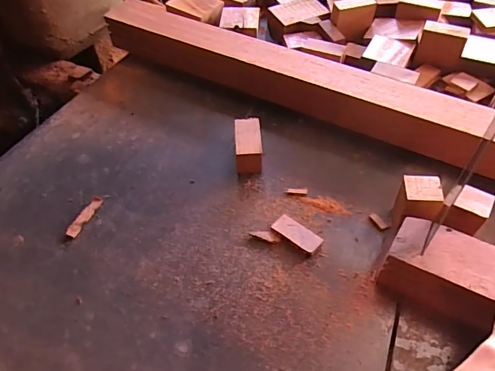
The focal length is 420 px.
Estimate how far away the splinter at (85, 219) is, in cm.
42.9
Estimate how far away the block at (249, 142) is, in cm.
46.4
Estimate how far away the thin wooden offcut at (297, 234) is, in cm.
40.5
